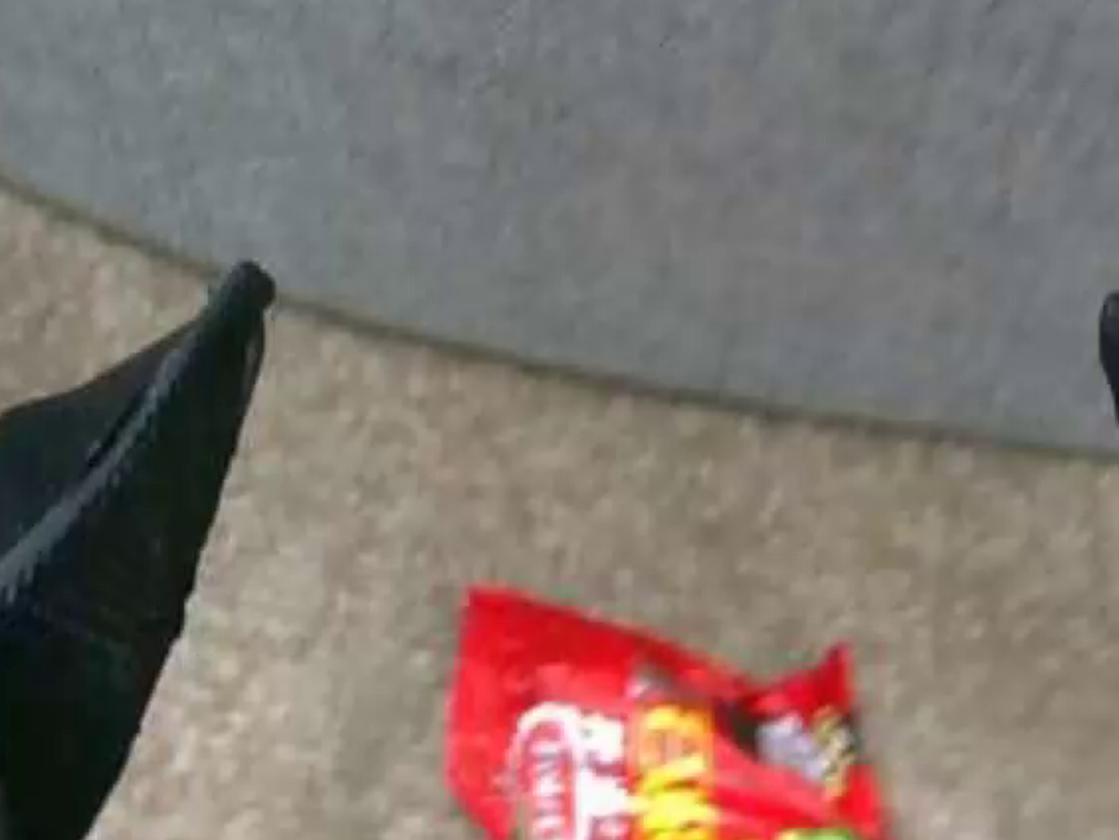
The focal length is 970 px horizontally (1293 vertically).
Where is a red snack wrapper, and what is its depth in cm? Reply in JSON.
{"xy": [682, 789], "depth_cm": 15.4}
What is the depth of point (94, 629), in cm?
8.7
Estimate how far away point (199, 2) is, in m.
0.168
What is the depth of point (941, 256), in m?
0.175
